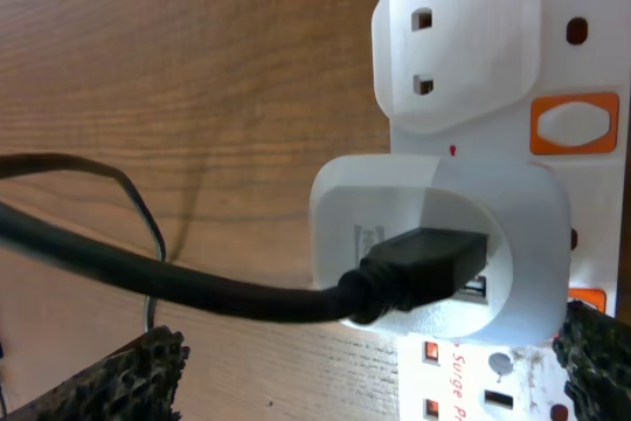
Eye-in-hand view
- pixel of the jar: no jar in this image
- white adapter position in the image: (x=529, y=257)
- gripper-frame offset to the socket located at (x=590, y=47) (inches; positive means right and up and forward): 2.4, 2.7, 1.3
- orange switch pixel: (x=575, y=123)
